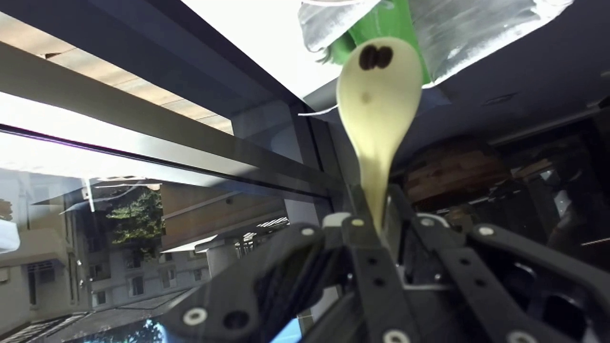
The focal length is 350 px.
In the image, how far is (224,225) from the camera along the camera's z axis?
3.574 metres

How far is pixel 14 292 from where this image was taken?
12.344ft

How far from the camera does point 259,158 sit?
1.980 feet

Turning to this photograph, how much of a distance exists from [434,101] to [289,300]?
0.601 m

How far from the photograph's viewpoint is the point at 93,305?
150.21 inches

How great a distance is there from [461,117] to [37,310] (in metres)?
4.738

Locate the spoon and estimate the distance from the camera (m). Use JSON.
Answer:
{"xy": [381, 109], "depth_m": 0.152}

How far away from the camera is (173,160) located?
479mm

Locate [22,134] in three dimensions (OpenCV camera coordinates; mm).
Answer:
(-267, -36, 328)

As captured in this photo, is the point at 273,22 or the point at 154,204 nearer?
the point at 273,22

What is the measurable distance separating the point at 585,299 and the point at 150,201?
416.3cm

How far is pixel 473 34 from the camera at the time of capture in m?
0.325

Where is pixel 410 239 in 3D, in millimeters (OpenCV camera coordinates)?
(37, 24, 126)

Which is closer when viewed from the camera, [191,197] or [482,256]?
[482,256]

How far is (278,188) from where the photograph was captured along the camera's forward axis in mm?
777

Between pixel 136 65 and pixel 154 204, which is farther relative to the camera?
pixel 154 204

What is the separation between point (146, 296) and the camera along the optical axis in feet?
12.437

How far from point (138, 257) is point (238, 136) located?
312.1 cm
